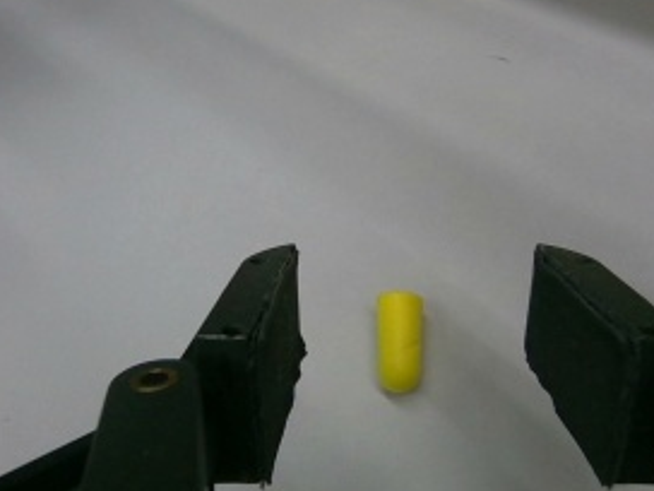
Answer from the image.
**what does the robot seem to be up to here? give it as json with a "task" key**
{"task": "lining up the open gripper to grasp a small object"}

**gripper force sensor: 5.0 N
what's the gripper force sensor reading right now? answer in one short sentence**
the gripper force sensor reads 5.0 N.

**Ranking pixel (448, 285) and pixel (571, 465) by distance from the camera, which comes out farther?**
pixel (448, 285)

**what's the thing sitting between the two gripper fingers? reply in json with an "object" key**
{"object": "small yellow capsule-shaped piece"}

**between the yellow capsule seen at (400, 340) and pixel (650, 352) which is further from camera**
the yellow capsule seen at (400, 340)

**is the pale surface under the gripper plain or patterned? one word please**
plain

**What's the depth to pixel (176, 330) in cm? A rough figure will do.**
15 cm

